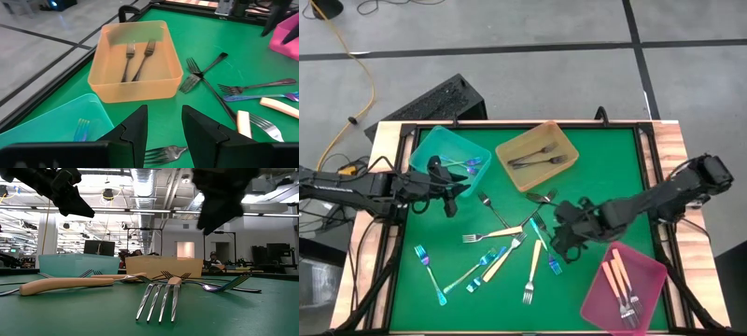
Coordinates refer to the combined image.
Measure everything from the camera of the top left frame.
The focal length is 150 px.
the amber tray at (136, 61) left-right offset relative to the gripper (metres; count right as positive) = -0.053
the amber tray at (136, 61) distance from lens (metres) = 0.427
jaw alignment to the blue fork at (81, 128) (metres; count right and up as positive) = (-0.139, -0.116)
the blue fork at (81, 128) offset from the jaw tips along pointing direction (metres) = 0.139
